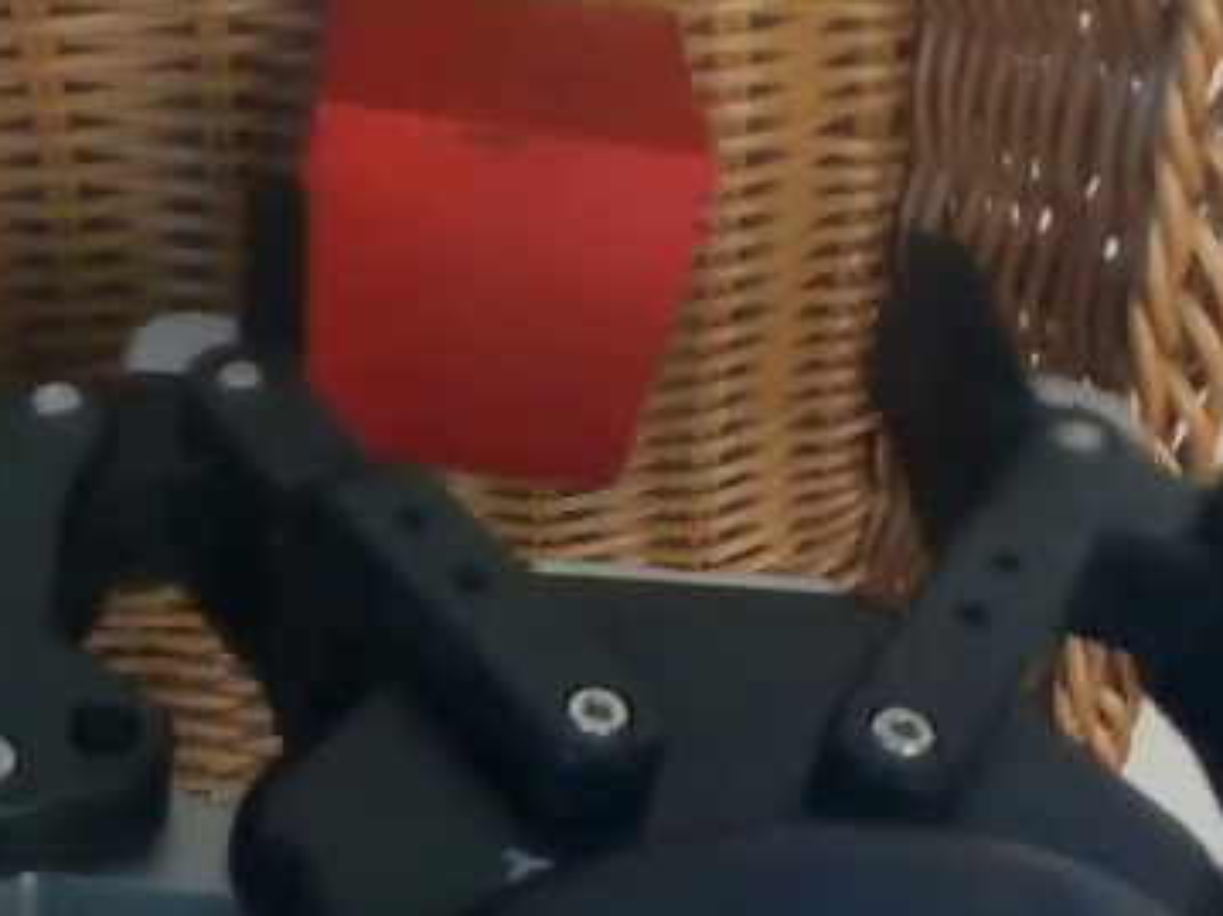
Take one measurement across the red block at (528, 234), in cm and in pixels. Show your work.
Physical size ≈ 4.4 cm
Edge pixels: (312, 201), (685, 259)
Size in pixels = √((685 − 312)² + (259 − 201)²) = 377 px
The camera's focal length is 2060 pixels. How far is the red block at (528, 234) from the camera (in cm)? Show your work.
Distance = focal length × physical size / size in pixels = 2060 × 4.4 / 377 = 24.0 cm
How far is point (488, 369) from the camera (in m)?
0.255
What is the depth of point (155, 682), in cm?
35.5
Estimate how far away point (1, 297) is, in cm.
31.3
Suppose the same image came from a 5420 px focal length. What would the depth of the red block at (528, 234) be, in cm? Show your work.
Distance = focal length × physical size / size in pixels = 5420 × 4.4 / 377 = 63.3 cm
